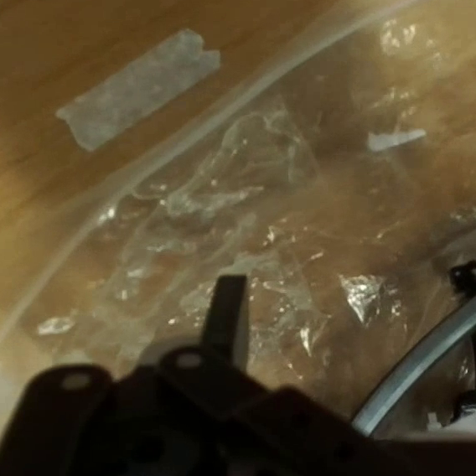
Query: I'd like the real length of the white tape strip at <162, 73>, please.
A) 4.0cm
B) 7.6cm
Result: A
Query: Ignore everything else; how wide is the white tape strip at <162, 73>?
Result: 1.3cm
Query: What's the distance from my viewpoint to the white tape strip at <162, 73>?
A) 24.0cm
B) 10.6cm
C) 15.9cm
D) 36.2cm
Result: C
